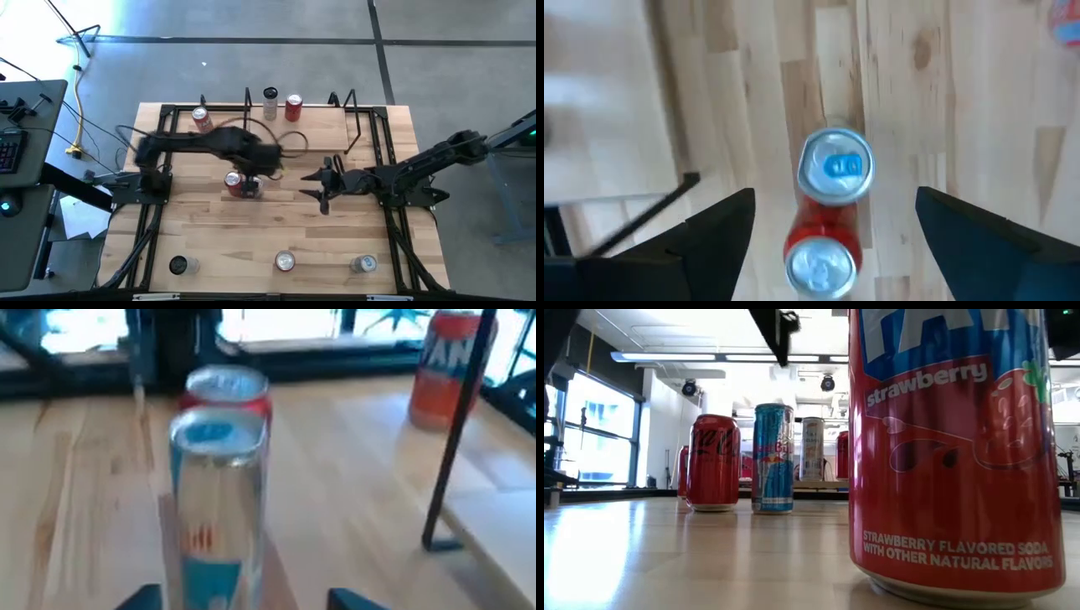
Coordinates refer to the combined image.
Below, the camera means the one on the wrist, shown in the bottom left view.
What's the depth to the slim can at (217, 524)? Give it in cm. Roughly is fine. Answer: 26 centimetres
